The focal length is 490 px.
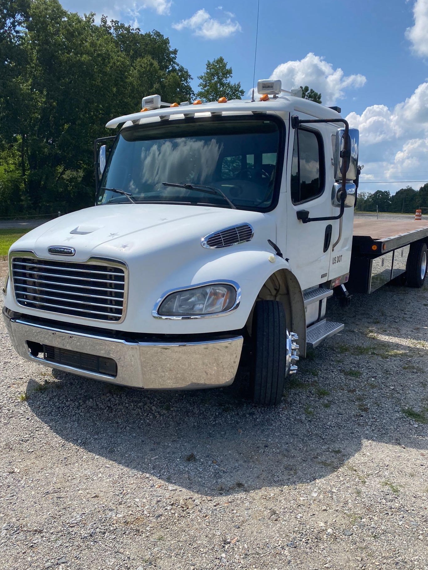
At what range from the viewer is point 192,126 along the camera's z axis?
14.4 feet

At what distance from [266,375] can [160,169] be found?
2061 mm

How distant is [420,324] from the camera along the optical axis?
6933mm

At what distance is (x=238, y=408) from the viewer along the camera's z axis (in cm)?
399

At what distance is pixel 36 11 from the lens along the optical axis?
97.7 feet

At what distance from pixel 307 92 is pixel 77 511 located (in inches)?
1640

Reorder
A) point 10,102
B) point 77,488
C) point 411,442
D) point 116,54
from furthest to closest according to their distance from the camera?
point 116,54, point 10,102, point 411,442, point 77,488

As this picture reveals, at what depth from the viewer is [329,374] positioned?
16.1 ft

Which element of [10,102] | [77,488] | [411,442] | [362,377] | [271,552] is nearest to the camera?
[271,552]

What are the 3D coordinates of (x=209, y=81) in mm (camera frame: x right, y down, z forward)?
(-383, -15816, 37730)

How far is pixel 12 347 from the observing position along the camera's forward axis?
18.5 ft

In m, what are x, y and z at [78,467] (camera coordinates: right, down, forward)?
(-0.88, 1.18, 3.17)

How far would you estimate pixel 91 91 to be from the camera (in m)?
32.7

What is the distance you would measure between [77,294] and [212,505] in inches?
64.0

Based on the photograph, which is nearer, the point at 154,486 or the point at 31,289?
the point at 154,486

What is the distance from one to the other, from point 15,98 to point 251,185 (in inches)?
1091

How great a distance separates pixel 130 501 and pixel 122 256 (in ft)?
4.84

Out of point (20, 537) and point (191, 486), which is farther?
point (191, 486)

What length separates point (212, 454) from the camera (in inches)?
131

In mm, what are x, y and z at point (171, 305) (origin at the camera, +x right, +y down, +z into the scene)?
(-274, 135, 3177)

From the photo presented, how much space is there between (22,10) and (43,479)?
33.2 meters

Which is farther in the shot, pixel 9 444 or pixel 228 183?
pixel 228 183

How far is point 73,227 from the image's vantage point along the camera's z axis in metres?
3.66
